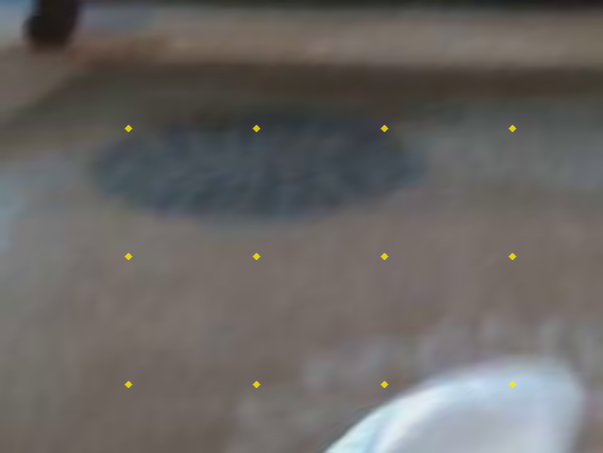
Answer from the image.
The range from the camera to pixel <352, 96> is one hundred twenty centimetres.
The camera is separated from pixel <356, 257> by seventy centimetres.
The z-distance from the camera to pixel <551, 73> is one hundred thirty-one centimetres.
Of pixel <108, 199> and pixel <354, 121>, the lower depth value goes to pixel <108, 199>.
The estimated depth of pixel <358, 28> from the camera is one hundred sixty-nine centimetres.
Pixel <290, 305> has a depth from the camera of sixty-two centimetres.
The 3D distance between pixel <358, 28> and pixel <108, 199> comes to ninety-eight centimetres.
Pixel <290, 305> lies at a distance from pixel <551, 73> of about eighty-five centimetres.
